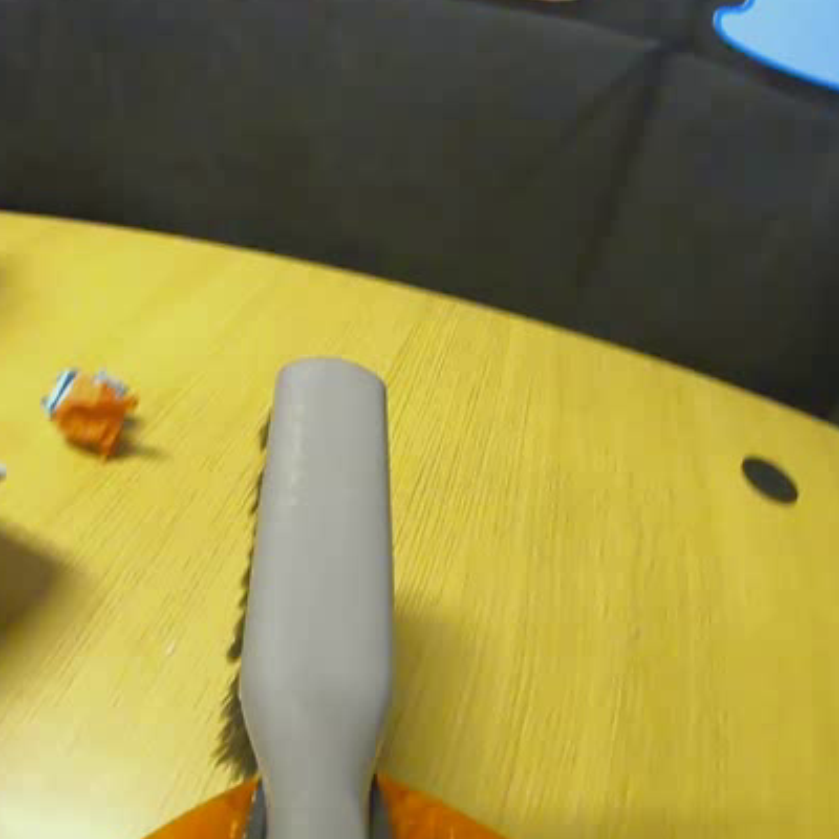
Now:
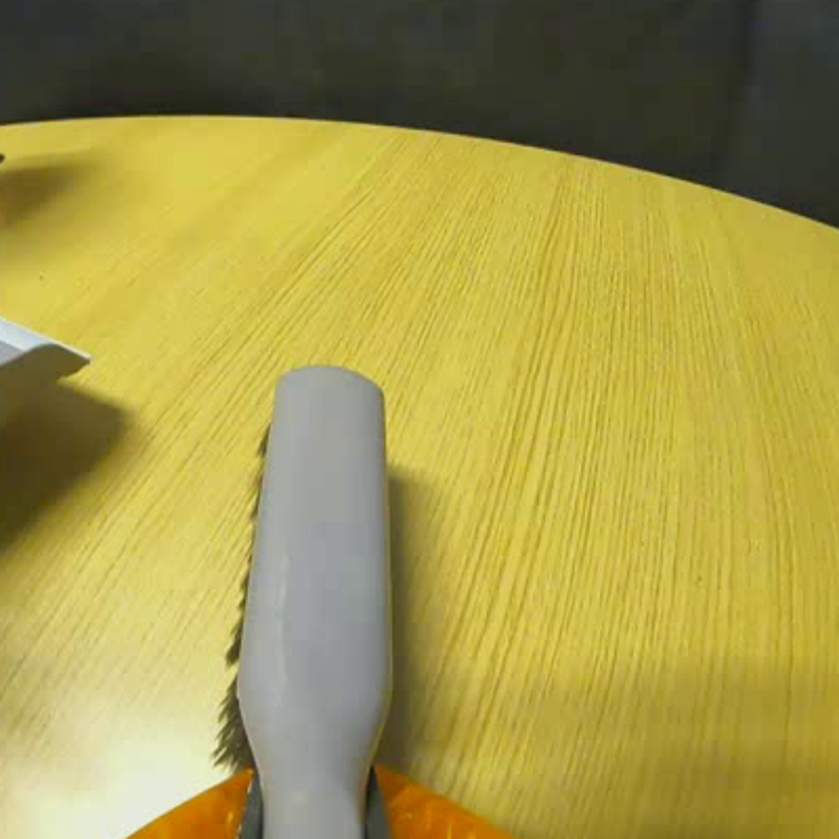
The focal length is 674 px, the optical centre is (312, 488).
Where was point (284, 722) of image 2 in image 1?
moved
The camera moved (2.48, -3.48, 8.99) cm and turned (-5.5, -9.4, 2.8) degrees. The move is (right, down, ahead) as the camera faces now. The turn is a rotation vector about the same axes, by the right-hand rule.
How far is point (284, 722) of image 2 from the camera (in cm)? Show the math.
Same point in image 1: it moved, so can't triangulate
Depth ≈ 11.1 cm
